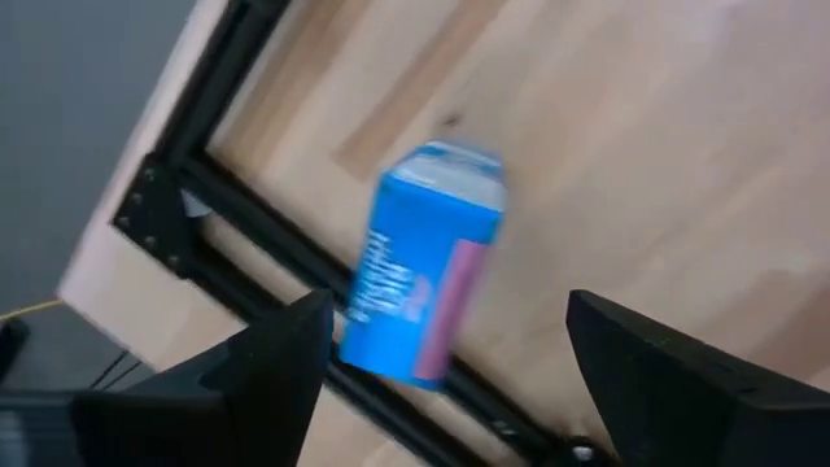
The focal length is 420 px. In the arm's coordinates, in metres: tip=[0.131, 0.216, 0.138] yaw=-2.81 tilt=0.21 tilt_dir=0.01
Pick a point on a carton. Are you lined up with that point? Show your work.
Carton: pixel (422, 265)
Where the gripper would land: (466, 273)
Offset right in the picture ≈ -0.014 m
Offset up in the picture ≈ 0.002 m
Picture right, in the arm's axes = (cos(yaw), sin(yaw)) = (cos(-2.81), sin(-2.81)) = (-0.946, -0.326)
Picture up, in the arm's axes = (-sin(yaw), cos(yaw)) = (0.326, -0.946)
Move = offset right × picture right + offset up × picture up = -0.014 × (-0.946, -0.326) + 0.002 × (0.326, -0.946) = (0.014, 0.003) m
Goal = tip + move = (0.131, 0.216) + (0.014, 0.003) = (0.145, 0.219) m
Length of the move = √(0.014² + 0.003²) = 0.014 m
Lined up (within 0.02 m)? 0.014 < 0.02, so yes
